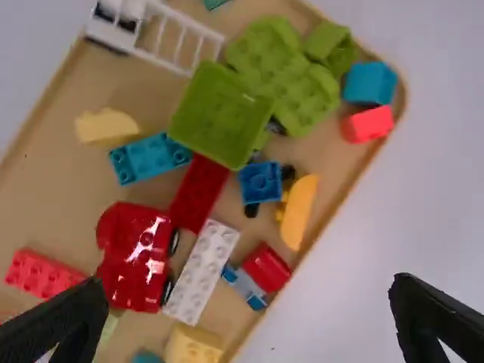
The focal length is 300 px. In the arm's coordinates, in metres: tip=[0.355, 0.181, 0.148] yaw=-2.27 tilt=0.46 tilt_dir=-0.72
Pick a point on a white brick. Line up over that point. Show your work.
White brick: pixel (201, 271)
Spot straight below the gripper: (248, 222)
Offset right in the image ≈ -0.041 m
Offset up in the image ≈ -0.043 m
Image right, in the arm's axes = (cos(yaw), sin(yaw)) = (cos(-2.27), sin(-2.27)) = (-0.644, -0.765)
Image up, in the arm's axes = (-sin(yaw), cos(yaw)) = (0.765, -0.644)
Move = offset right * image right + offset up * image up = -0.041 * (-0.644, -0.765) + (-0.043) * (0.765, -0.644) = (-0.006, 0.059) m
New position = tip + move = (0.355, 0.181) + (-0.006, 0.059) = (0.349, 0.240) m
Length of the move = sqrt((-0.006)^2 + 0.059^2) = 0.059 m
Lined up already (within 0.02 m)? 0.059 >= 0.02, so no
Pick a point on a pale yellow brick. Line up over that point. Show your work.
Pale yellow brick: pixel (193, 346)
Spot straight below the gripper: (248, 222)
Offset right in the image ≈ -0.049 m
Offset up in the image ≈ -0.109 m
Image right, in the arm's axes = (cos(yaw), sin(yaw)) = (cos(-2.27), sin(-2.27)) = (-0.644, -0.765)
Image up, in the arm's axes = (-sin(yaw), cos(yaw)) = (0.765, -0.644)
Move = offset right * image right + offset up * image up = -0.049 * (-0.644, -0.765) + (-0.109) * (0.765, -0.644) = (-0.052, 0.108) m
New position = tip + move = (0.355, 0.181) + (-0.052, 0.108) = (0.303, 0.289) m
Length of the move = sqrt((-0.052)^2 + 0.108^2) = 0.120 m
Lined up already (within 0.02 m)? 0.120 >= 0.02, so no
